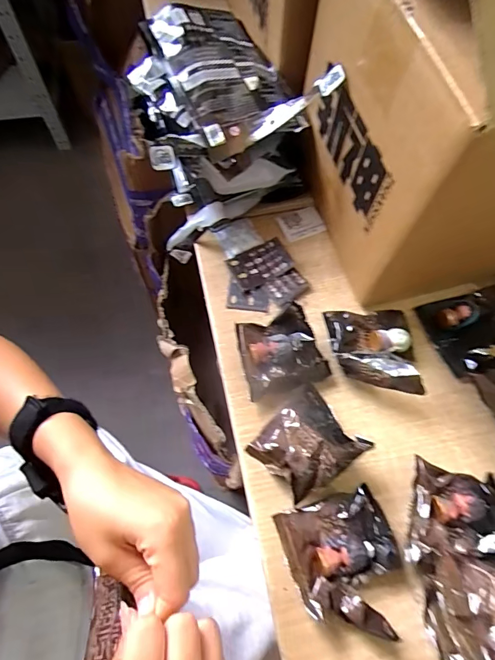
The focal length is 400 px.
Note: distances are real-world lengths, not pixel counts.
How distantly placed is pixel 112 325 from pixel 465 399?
1.102 m

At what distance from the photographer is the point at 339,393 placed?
1.288 ft

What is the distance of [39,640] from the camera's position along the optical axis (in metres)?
0.363

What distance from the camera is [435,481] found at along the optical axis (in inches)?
13.88

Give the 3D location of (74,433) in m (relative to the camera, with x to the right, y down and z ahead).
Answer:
(-0.126, 0.075, 0.292)

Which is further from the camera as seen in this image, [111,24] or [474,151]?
[111,24]

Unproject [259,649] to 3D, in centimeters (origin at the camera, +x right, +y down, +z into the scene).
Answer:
(1.2, 31.2, 39.2)

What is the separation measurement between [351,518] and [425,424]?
0.381 ft

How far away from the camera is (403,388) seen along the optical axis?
37.3 centimetres

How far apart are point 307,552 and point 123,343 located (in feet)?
3.423

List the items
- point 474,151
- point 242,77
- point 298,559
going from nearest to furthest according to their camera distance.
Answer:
point 474,151 < point 298,559 < point 242,77

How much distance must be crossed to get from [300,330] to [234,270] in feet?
0.354

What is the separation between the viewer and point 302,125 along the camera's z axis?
17.04 inches

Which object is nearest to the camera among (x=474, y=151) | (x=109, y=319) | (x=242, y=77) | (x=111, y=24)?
(x=474, y=151)

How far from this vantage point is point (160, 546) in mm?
238

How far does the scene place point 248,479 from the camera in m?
0.358

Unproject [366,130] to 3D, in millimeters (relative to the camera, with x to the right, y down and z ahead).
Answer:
(98, -164, 330)

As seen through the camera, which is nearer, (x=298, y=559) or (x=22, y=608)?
(x=298, y=559)

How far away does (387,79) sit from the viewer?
28.9 centimetres

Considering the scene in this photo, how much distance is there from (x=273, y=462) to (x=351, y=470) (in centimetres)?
7.3

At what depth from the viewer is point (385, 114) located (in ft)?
0.982

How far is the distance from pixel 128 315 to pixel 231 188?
2.956ft
